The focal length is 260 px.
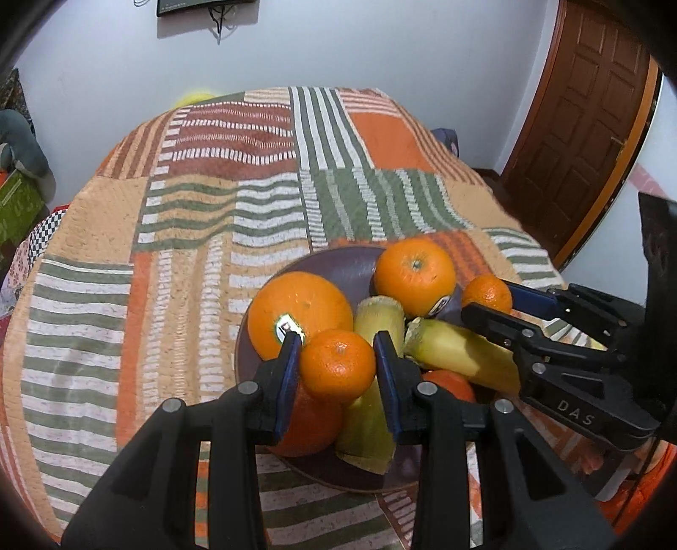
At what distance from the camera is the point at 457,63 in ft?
3.304

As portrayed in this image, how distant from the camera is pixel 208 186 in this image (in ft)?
0.891

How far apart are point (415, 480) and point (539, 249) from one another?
36.1 centimetres

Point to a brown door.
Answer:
(588, 126)

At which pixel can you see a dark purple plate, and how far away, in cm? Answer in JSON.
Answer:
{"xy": [338, 270], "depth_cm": 21.5}

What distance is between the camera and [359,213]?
28.9cm

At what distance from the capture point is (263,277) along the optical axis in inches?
8.67

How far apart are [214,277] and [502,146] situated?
7.549 feet

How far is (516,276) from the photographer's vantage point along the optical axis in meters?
0.252

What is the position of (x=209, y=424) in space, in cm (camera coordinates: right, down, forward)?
(-3.9, 4.5, 6.1)

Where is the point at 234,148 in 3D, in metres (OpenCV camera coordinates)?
(-0.143, -0.168, 0.303)

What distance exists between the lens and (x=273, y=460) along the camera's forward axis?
12.4cm

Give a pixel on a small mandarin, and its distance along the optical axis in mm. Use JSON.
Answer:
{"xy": [337, 364], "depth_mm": 100}

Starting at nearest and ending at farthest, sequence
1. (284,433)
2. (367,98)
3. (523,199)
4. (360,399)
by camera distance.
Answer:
(284,433), (360,399), (367,98), (523,199)

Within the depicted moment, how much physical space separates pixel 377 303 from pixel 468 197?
310mm

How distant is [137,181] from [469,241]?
1.374 feet

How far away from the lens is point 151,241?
0.729 ft

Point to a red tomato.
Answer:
(448,385)

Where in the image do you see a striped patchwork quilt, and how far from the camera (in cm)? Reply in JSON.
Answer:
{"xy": [211, 211], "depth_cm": 26.4}

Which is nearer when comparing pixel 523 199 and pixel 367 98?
pixel 367 98

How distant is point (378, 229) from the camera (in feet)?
0.944

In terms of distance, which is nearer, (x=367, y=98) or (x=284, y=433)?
(x=284, y=433)
